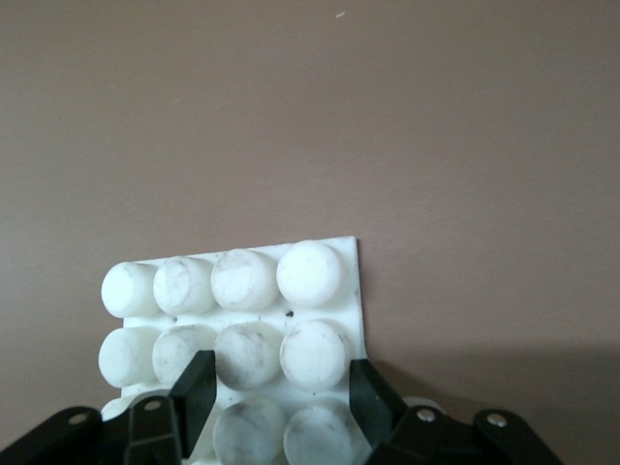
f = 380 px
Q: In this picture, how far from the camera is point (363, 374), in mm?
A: about 133 mm
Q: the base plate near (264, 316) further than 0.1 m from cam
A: yes
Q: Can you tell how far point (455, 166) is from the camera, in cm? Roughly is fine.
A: about 16 cm
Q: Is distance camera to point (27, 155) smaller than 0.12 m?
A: no
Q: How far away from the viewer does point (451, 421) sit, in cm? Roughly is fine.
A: about 11 cm
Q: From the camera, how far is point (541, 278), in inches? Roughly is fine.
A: about 5 in
